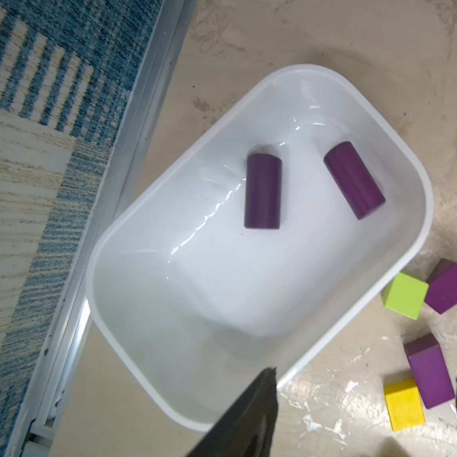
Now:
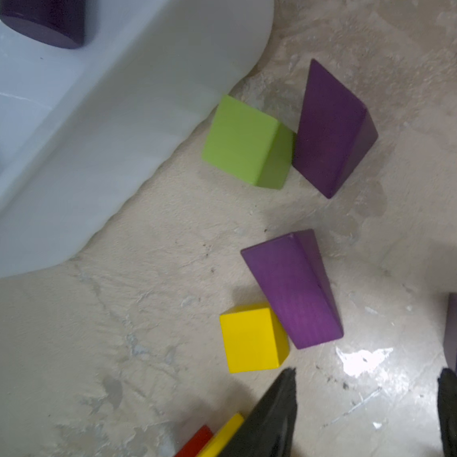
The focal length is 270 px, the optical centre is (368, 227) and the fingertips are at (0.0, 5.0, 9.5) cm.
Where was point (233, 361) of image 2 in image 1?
[395, 422]
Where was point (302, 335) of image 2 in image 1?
[433, 400]
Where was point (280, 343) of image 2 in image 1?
[421, 407]
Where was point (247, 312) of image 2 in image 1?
[403, 391]
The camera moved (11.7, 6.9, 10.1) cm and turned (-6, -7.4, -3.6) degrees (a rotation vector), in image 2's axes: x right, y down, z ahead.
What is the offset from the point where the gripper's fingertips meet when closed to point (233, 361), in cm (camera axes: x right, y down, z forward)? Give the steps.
Same point in image 1: (395, 422)
Lens distortion: small
Without the rotation = (395, 422) rotated by (6, 7.4, 3.6) degrees = (417, 387)
Parallax in x = 417 - 233 = 184 px
Pixels from centre = 417 - 368 = 49 px
Depth = (focal length * move right - pixels from centre * move ahead) / parallax = (270 * 11.7 - 49 * 10.1) / 184 = (3159 - 494.9) / 184 = 2664.1 / 184 = 14.5 cm
Right of the camera: about -7.2 cm
Down from the camera: about 6.7 cm
From the fingertips = (right, down, depth) - fingertips = (-7.2, 6.7, 14.5) - (0.0, 5.0, 9.5) = (-7.2, 1.7, 5.0) cm
Would closing now pinch that exact spot? no
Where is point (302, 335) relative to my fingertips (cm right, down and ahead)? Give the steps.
Same point in image 1: (433, 400)
Lens distortion: small
Without the rotation = (433, 400) rotated by (6, 7.4, 3.6) degrees = (456, 372)
Parallax in x = 456 - 302 = 154 px
Pixels from centre = 456 - 368 = 88 px
Depth = (focal length * move right - pixels from centre * move ahead) / parallax = (270 * 11.7 - 88 * 10.1) / 154 = (3159 - 888.8) / 154 = 2270.2 / 154 = 14.7 cm
Right of the camera: about -3.6 cm
Down from the camera: about 5.5 cm
From the fingertips = (right, down, depth) - fingertips = (-3.6, 5.5, 14.7) - (0.0, 5.0, 9.5) = (-3.6, 0.5, 5.2) cm
Would closing now pinch that exact spot? no
